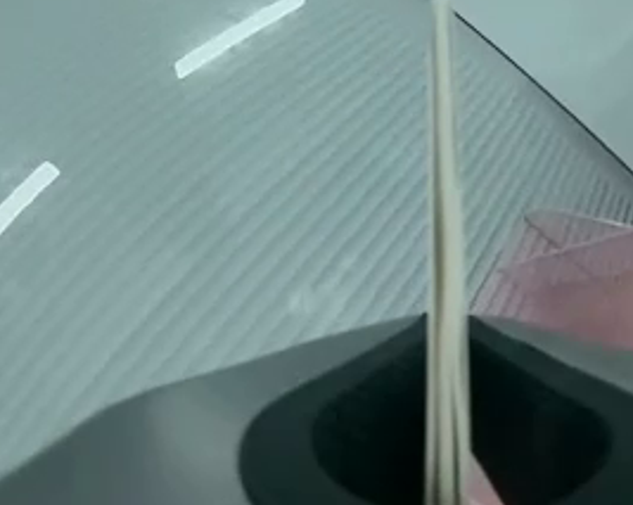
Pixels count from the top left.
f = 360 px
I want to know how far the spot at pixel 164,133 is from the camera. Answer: 17.5 inches
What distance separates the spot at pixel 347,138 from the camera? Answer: 18.3 inches
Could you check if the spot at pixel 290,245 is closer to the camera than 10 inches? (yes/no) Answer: no
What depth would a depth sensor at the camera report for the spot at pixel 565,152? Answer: 19.6 inches
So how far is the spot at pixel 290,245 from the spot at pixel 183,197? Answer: 5.3 inches
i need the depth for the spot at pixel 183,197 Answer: 17.1 inches
